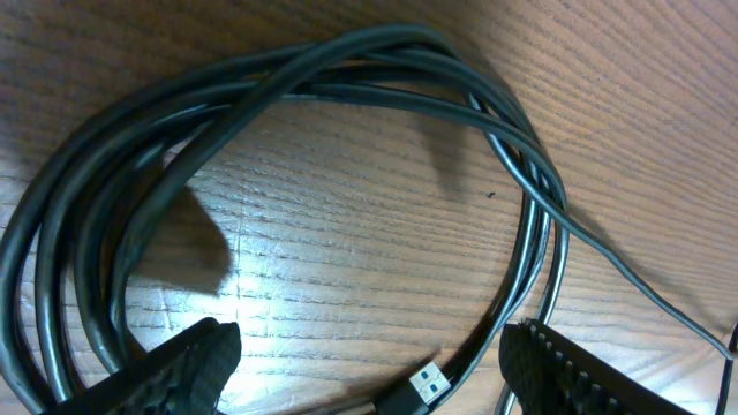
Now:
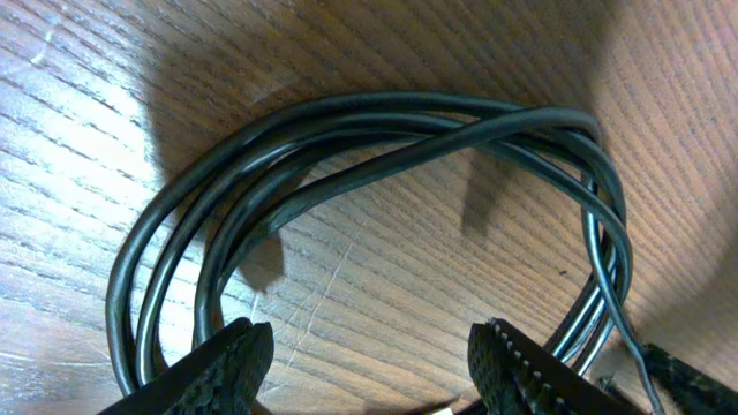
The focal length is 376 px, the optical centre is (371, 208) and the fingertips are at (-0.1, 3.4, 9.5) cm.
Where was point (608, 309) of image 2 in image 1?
[554, 218]
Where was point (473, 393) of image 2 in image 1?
[454, 340]
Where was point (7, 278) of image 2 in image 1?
out of view
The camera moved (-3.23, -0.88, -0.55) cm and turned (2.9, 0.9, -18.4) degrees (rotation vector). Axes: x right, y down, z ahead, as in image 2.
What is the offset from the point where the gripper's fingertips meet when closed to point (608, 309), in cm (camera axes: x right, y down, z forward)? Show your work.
Match in image 1: (554, 218)
Lens distortion: small
Without the rotation = (554, 218) rotated by (-2.9, -0.9, 18.4) degrees = (533, 293)
Disparity in x = 533 - 608 = -75 px
Pixels from centre = 533 - 371 = 162 px
Depth = (focal length * move right - pixels from centre * move ahead) / disparity = (376 * (-3.23) - 162 * (-0.55)) / (-75) = (-1214.48 - (-89.1)) / (-75) = -1125.38 / (-75) = 15.0 cm
Right of the camera = (x - centre x) * depth / focal length = (608 - 371) * 15.0 / 376 = 9.5 cm
Down from the camera = (y - centre y) * depth / focal length = (309 - 208) * 15.0 / 376 = 4.0 cm
From the fingertips = (right, down, depth) - fingertips = (9.5, 4.0, 15.0) - (-0.1, 3.4, 9.5) = (9.6, 0.6, 5.5) cm
Would the fingertips close on that exact spot? no
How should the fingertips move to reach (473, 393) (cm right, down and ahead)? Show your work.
Match in image 1: (454, 340)
Lens distortion: small
Without the rotation = (454, 340) rotated by (-2.9, -0.9, 18.4) degrees = (400, 380)
Disparity in x = 400 - 473 = -73 px
Pixels from centre = 400 - 371 = 29 px
Depth = (focal length * move right - pixels from centre * move ahead) / disparity = (376 * (-3.23) - 29 * (-0.55)) / (-73) = (-1214.48 - (-15.95)) / (-73) = -1198.53 / (-73) = 16.4 cm
Right of the camera = (x - centre x) * depth / focal length = (473 - 371) * 16.4 / 376 = 4.4 cm
Down from the camera = (y - centre y) * depth / focal length = (393 - 208) * 16.4 / 376 = 8.1 cm
From the fingertips = (right, down, depth) - fingertips = (4.4, 8.1, 16.4) - (-0.1, 3.4, 9.5) = (4.5, 4.7, 6.9) cm
Would the fingertips close on that exact spot? no
